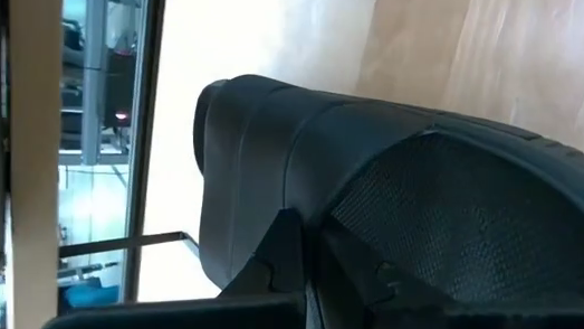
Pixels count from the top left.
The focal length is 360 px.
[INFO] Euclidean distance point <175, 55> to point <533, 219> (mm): 353
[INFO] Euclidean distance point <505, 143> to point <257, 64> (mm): 182
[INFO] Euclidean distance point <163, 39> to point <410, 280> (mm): 408
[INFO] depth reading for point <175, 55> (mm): 372
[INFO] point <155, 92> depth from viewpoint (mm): 434
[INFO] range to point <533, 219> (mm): 104
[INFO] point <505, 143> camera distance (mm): 108
